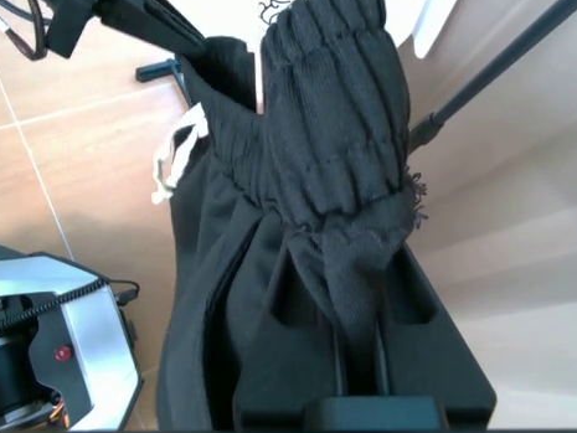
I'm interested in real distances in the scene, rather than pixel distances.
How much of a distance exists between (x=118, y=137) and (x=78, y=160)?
13.5 cm

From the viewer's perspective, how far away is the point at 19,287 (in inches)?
33.99

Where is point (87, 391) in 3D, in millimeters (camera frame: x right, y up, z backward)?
(-416, -363, -841)

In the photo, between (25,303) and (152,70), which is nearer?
(25,303)

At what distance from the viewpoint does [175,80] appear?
1.365 metres

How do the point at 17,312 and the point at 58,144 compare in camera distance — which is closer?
the point at 17,312

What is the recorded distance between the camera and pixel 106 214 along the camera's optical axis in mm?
1187

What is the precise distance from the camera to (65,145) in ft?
3.967

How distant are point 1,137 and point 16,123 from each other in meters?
0.056

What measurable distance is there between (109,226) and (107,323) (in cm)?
37.7

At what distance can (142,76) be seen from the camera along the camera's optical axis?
1.337 metres

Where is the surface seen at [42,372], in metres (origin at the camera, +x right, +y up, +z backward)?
(-0.499, -0.319, -0.828)

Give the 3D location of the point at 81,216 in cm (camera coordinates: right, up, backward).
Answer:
(-59.1, 0.0, -116.6)

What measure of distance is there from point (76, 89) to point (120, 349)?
0.839 metres

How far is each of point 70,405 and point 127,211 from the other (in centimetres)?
55.3

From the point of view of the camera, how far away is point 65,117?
48.54 inches

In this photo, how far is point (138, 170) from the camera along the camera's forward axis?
125.4 cm

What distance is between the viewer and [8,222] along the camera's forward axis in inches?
43.73

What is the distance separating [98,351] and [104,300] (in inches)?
4.22

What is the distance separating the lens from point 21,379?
84.9 cm

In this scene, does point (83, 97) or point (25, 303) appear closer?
point (25, 303)
